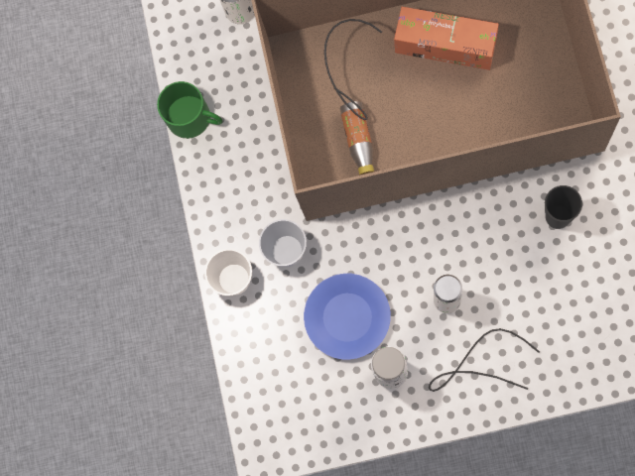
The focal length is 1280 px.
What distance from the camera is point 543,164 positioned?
8.187 feet

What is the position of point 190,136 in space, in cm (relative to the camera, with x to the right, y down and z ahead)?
(-25.6, -20.4, 257.1)

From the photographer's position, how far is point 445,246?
2.490m

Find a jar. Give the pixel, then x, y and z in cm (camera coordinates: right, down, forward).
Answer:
(389, 367), at (13.0, 23.3, 230.5)

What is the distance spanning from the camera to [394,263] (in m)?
2.492

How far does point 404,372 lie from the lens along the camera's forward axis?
7.612ft

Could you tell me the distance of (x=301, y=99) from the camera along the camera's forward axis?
8.455 ft

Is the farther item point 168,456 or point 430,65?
point 168,456

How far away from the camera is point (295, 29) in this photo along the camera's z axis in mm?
2602

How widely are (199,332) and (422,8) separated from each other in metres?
1.051

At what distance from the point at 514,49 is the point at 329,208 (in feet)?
1.634

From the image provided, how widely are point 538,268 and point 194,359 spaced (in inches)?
41.31

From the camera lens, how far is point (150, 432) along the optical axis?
3150 mm

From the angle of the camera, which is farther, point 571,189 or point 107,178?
point 107,178

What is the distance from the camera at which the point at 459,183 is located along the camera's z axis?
2.504 metres

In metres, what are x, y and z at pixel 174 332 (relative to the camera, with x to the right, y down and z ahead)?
(-0.358, 0.237, 3.198)

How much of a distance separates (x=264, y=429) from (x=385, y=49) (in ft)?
2.616

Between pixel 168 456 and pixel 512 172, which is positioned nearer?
pixel 512 172
